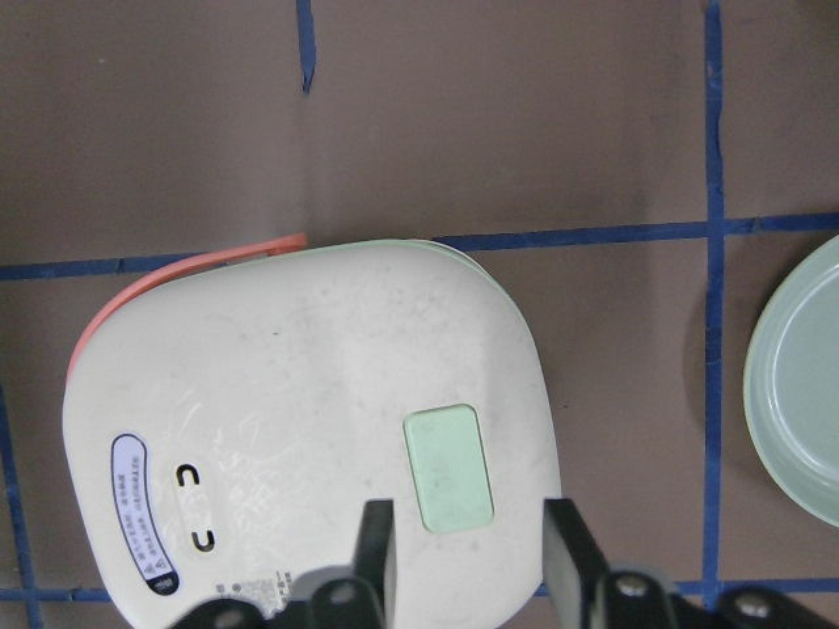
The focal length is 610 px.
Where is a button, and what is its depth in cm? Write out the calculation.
Pixel: (447, 469)
Opposite edges: (437, 407), (460, 531)
Span in the image = sqrt((460 - 437)^2 + (531 - 407)^2) = 126 px
Real span: about 4.6 cm
Distance from the camera = focal length * real span / span in the image = 610 * 4.6 / 126 = 22.3 cm
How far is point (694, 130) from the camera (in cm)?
36.5
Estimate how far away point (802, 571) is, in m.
0.401
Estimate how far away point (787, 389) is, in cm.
37.1
